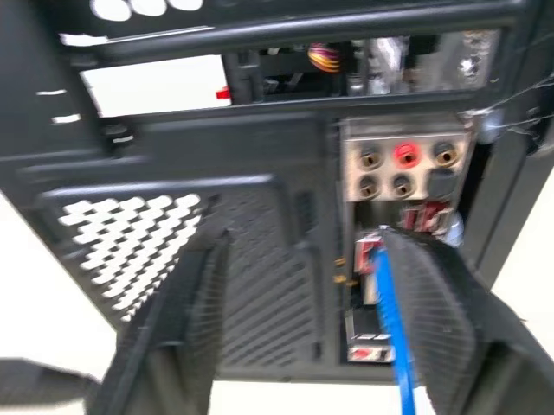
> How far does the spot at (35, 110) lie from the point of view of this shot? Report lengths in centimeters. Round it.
It's roughly 12 cm from the lens.
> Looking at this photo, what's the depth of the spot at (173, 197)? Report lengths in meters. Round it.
About 0.14 m from the camera.
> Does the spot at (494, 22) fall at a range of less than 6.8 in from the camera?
Yep.
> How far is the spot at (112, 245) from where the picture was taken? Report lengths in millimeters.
Somewhere near 166 mm.
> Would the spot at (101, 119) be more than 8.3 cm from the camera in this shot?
Yep.
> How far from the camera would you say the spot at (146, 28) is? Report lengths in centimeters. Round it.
I'd say 11 cm.
